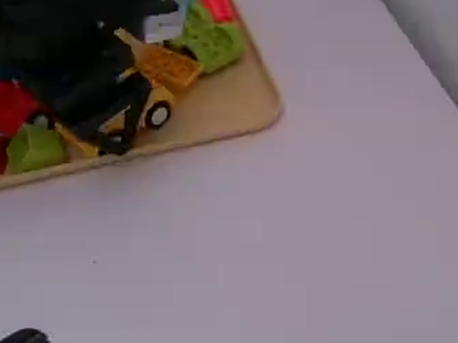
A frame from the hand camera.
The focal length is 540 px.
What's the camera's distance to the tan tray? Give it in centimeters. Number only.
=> 51.8
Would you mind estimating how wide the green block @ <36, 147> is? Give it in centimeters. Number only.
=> 4.6
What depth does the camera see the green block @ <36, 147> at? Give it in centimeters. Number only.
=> 43.5
